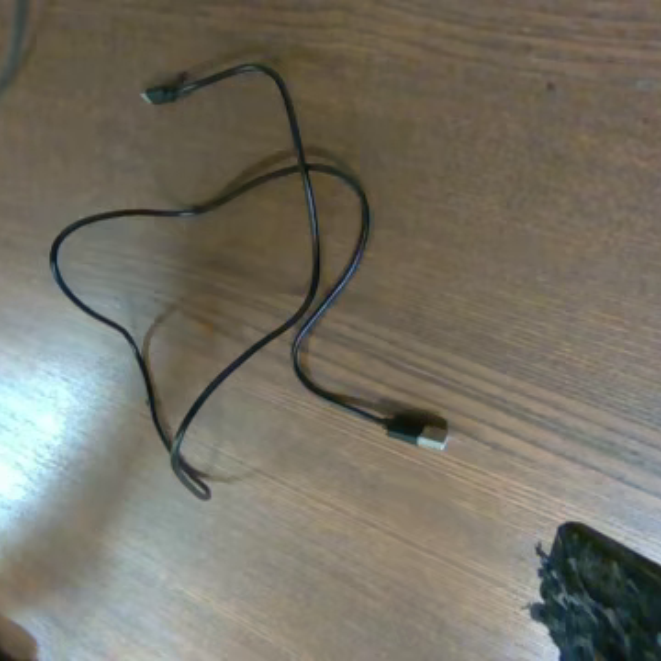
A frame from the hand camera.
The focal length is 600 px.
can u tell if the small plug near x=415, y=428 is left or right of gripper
Right
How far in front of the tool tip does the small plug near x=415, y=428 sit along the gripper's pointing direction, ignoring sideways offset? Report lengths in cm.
18.2 centimetres
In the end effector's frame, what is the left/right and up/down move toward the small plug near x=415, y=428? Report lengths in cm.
7.4 centimetres to the right; 9.9 centimetres down
